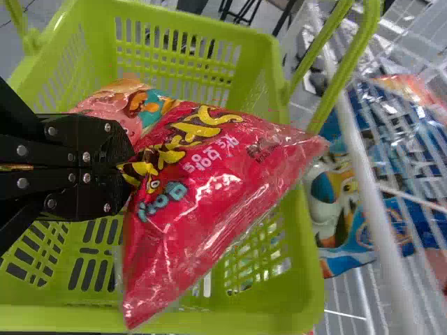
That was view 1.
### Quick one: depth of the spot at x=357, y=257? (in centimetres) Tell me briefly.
About 36.7 centimetres from the camera.

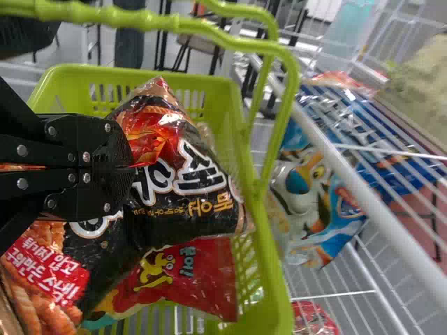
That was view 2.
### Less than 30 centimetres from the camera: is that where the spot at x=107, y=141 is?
yes

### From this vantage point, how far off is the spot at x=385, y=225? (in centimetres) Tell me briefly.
Roughly 15.6 centimetres from the viewpoint.

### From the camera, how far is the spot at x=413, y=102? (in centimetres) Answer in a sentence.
The spot at x=413, y=102 sits about 32.2 centimetres away.

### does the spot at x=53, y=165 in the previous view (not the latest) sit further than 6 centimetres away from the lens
yes

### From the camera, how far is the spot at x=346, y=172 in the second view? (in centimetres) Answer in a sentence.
It's about 18.8 centimetres away.

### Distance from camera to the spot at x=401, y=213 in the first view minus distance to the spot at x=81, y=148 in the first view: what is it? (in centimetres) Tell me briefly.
Approximately 18.8 centimetres.

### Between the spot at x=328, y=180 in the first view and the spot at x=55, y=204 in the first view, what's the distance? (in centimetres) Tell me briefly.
Around 37.5 centimetres.

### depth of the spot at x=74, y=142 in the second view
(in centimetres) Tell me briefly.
Depth: 12.0 centimetres.

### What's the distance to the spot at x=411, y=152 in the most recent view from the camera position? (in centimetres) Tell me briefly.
Roughly 34.4 centimetres.

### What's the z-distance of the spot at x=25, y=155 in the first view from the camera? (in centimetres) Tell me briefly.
9.6 centimetres or so.

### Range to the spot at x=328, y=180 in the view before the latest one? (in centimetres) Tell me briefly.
Somewhere near 41.5 centimetres.

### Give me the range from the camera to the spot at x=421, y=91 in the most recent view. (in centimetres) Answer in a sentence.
It's 31.0 centimetres away.

